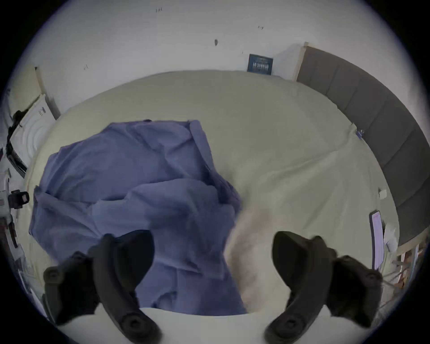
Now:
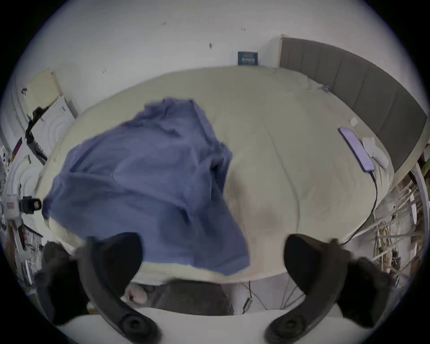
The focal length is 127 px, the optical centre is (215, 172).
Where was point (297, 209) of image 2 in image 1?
out of view
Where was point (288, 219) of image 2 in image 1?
out of view
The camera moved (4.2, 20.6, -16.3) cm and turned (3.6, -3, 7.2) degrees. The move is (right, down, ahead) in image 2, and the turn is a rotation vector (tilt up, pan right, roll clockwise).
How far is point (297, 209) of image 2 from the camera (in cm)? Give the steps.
Same point in image 1: out of view, so can't triangulate
Depth ~ 16.6 cm
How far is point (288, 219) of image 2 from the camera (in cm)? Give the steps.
Same point in image 1: out of view, so can't triangulate
Depth ~ 16.1 cm
